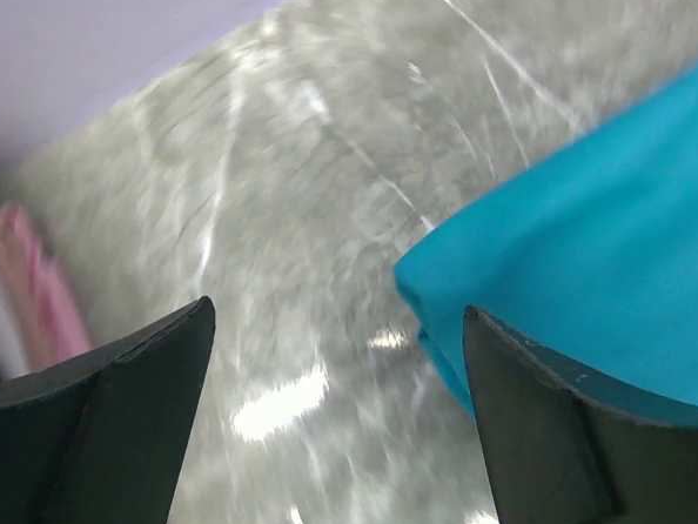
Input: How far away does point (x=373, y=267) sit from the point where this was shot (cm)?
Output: 25.3 centimetres
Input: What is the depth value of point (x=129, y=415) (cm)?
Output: 9.6 centimetres
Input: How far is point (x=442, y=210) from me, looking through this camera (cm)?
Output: 25.1 centimetres
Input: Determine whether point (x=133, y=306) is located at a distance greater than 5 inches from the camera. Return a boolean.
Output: True
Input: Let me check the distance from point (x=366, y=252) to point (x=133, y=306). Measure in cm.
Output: 14.2 centimetres
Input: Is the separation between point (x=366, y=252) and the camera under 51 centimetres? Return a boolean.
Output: True
